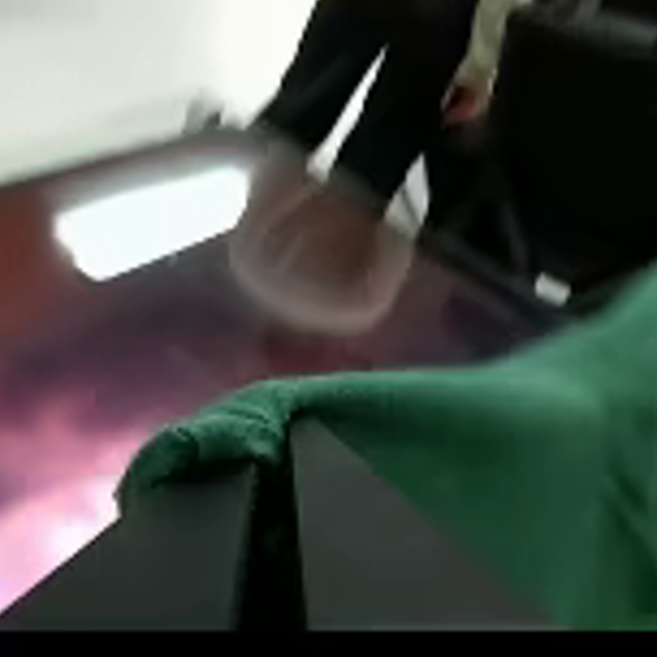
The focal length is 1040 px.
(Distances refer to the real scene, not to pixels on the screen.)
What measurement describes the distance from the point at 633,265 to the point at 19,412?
1.11 metres

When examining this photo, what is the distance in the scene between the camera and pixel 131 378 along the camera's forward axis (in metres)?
1.05

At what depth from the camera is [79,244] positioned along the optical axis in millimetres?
1218

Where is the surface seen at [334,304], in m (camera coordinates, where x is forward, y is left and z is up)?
(1.272, -0.008, 0.029)

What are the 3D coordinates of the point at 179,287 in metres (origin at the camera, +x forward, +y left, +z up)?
(1.203, 0.174, 0.048)

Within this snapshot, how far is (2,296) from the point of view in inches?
43.16

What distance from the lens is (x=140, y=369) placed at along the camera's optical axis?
3.501ft

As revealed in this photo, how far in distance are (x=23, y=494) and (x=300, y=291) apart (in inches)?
19.03

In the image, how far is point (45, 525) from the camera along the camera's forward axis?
872 millimetres

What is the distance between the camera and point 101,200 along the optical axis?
130.7 cm

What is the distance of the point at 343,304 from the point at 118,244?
0.929ft

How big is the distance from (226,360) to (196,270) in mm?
167

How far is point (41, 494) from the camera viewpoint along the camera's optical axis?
0.90 meters

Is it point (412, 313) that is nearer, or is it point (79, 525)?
point (79, 525)

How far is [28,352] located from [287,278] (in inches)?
14.39

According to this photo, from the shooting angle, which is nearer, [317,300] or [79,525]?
[79,525]

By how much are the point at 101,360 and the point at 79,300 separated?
0.10 m

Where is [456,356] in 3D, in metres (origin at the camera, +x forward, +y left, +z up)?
(1.254, -0.152, -0.033)

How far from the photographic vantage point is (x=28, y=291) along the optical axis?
1.12 m

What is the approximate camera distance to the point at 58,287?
1137 mm
